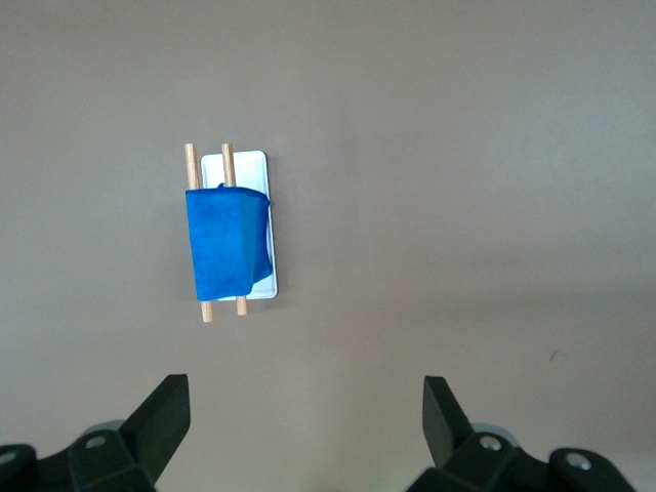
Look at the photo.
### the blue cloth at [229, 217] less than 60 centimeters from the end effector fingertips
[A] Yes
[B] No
A

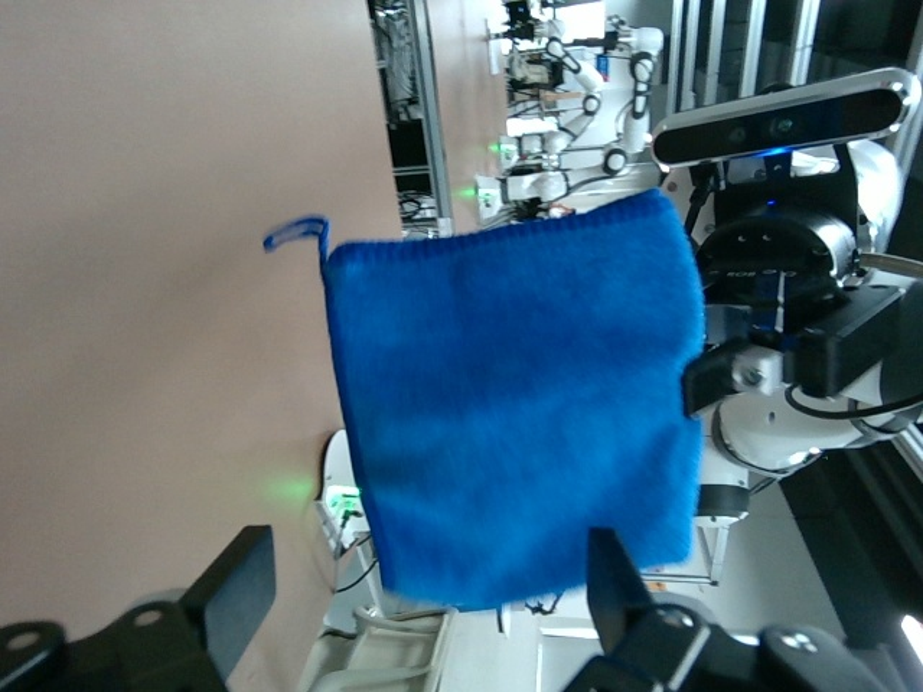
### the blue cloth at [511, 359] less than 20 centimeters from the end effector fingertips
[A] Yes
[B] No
A

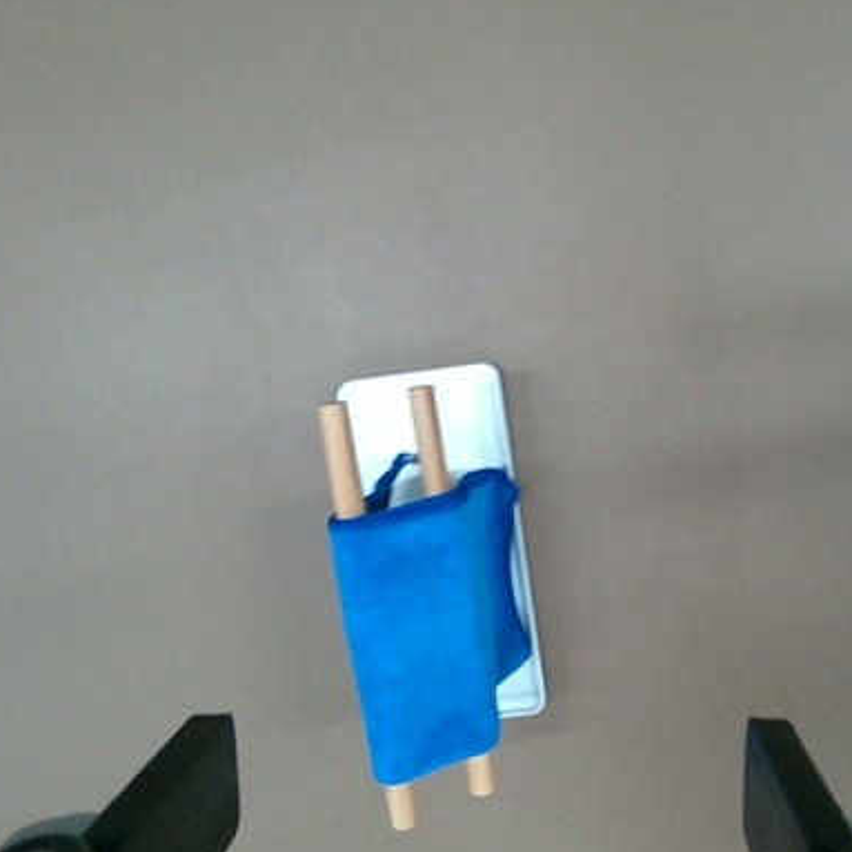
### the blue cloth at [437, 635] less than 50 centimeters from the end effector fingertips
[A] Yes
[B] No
A

